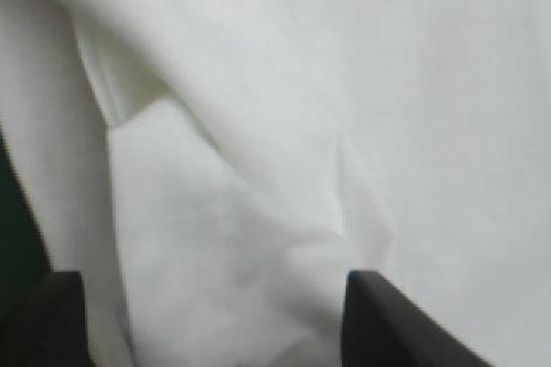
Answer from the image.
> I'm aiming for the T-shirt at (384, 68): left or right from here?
Looks like right.
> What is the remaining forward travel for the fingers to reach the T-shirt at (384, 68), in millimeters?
I'd say 66 mm.
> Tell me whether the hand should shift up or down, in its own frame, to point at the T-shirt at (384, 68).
Go up.
